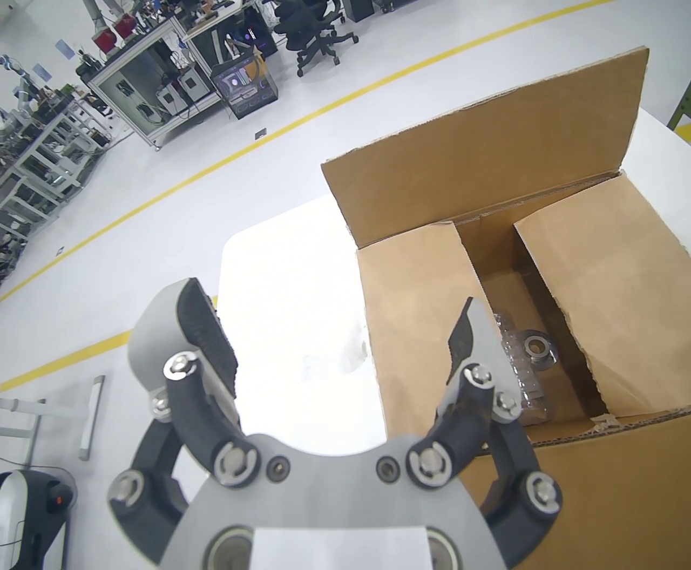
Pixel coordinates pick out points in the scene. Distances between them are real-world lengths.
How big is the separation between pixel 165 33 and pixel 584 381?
150.63 inches

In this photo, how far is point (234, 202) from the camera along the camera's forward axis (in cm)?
192.5

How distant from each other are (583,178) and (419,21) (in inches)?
126.06

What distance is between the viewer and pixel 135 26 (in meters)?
2.594

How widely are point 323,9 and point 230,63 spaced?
991 millimetres

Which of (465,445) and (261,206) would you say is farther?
(261,206)

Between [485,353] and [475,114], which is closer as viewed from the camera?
[485,353]

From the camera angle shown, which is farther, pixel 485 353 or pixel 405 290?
pixel 405 290

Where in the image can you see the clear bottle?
[518,360]

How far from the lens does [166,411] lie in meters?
0.075

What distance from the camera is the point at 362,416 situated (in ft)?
1.288

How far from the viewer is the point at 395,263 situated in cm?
30.6

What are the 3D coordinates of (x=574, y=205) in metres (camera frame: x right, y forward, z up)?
(0.264, 0.271, 0.092)

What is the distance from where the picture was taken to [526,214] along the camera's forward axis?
0.301 metres

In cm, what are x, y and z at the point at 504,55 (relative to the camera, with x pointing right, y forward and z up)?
(115.9, 163.7, 160.8)

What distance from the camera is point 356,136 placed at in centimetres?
176.8

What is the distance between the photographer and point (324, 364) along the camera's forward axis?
45.2cm

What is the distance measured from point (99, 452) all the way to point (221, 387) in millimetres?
1966
